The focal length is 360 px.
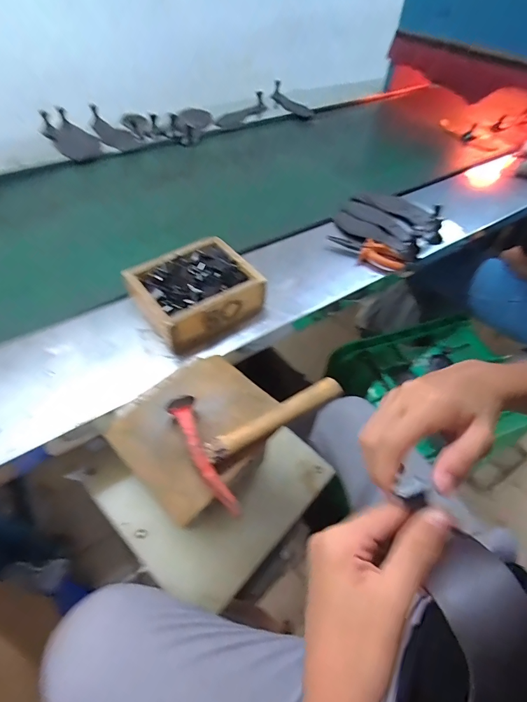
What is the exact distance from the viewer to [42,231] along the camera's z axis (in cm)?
74.1

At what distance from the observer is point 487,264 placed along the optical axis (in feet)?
2.765

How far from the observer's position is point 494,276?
0.825 m

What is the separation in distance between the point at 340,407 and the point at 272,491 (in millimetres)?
247

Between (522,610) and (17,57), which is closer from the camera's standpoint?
(522,610)

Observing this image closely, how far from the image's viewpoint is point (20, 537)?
0.877 metres

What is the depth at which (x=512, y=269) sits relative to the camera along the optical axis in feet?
2.651

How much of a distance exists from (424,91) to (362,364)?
115.9 centimetres

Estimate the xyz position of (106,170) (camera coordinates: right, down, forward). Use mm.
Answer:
(-423, -486, 969)

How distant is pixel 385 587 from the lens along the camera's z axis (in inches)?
8.10

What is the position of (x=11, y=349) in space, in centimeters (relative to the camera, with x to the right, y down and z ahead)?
(-38.3, -0.2, 54.8)

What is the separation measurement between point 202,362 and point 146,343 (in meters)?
0.122

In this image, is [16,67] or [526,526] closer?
[526,526]

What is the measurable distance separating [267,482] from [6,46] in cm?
207.7

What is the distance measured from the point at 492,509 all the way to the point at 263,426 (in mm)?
1207

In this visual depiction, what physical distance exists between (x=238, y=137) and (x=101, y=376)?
82.3 cm

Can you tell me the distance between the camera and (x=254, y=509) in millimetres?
524

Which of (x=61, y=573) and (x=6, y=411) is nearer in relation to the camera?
(x=6, y=411)

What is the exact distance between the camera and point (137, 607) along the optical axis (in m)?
0.388

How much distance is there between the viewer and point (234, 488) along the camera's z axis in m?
0.534

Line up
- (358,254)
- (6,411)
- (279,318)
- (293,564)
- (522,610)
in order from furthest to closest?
(293,564), (358,254), (279,318), (6,411), (522,610)

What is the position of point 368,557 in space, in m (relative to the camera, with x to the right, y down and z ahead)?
(0.065, 0.128, 0.223)

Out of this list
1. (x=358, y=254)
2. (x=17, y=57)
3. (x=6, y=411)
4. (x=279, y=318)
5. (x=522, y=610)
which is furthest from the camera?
(x=17, y=57)
